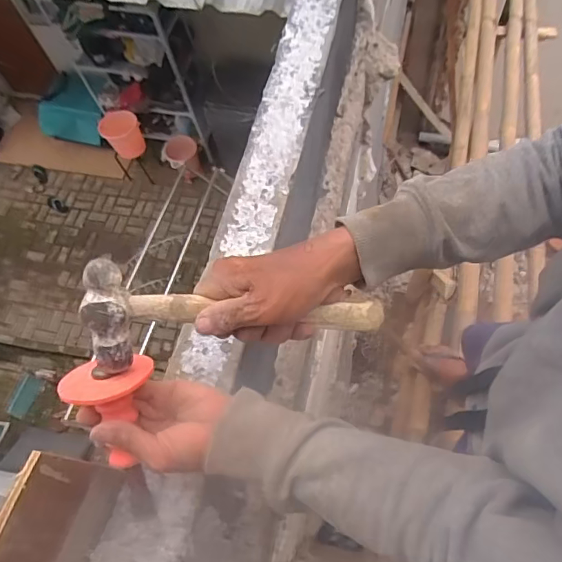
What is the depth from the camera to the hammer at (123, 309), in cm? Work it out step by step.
Edge pixels: (92, 355), (382, 305)
Real size across the line of sight ≈ 25.2 cm
Apparent size = √((382 - 92)² + (355 - 305)²) = 294 px
Focal length ≈ 470 px
Distance from the camera = focal length × real size / apparent size = 470 × 25.2 / 294 = 40.3 cm
